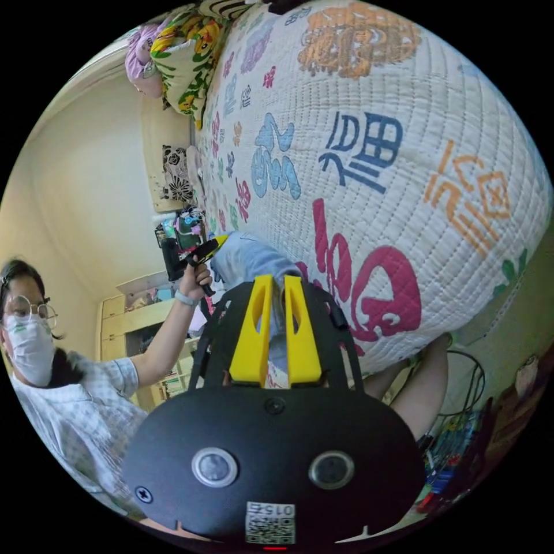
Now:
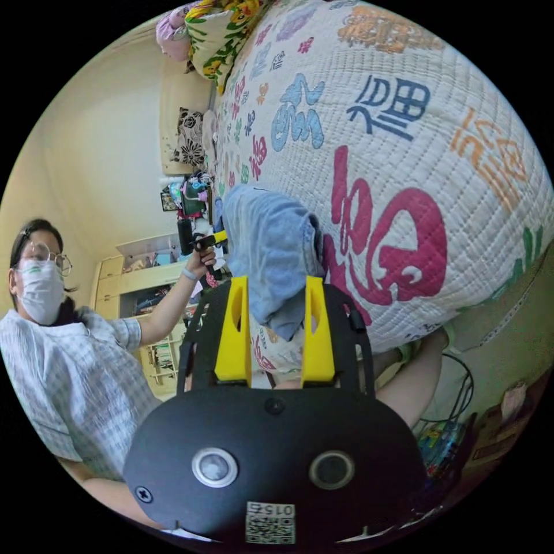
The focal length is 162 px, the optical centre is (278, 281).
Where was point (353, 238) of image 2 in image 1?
[338, 287]
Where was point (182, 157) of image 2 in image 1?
[171, 194]
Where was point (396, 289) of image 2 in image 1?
[380, 329]
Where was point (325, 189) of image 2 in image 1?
[309, 239]
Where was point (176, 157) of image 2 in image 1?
[165, 195]
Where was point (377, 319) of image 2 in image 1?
[368, 351]
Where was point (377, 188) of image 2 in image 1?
[353, 245]
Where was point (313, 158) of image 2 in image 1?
[293, 208]
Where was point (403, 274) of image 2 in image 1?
[383, 319]
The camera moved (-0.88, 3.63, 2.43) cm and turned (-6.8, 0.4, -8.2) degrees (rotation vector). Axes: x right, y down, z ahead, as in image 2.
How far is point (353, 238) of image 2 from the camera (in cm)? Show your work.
Same point in image 1: (338, 287)
Lens distortion: too large to triangulate
Estimated depth ≈ 14.1 cm
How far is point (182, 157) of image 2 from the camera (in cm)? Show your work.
Same point in image 1: (171, 194)
Lens distortion: too large to triangulate
Estimated depth ≈ 115.8 cm
